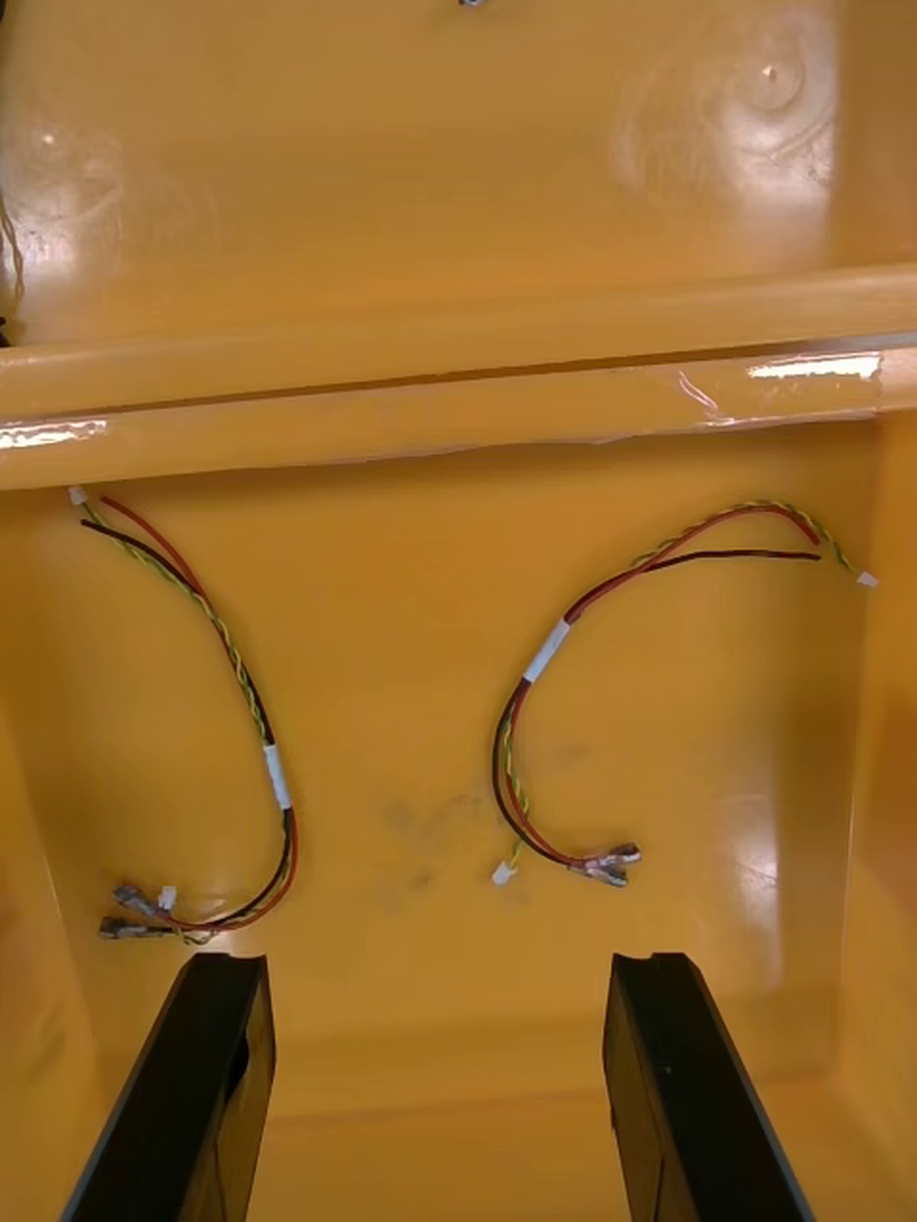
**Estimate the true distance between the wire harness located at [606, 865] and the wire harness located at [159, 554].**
Around 19.4 cm

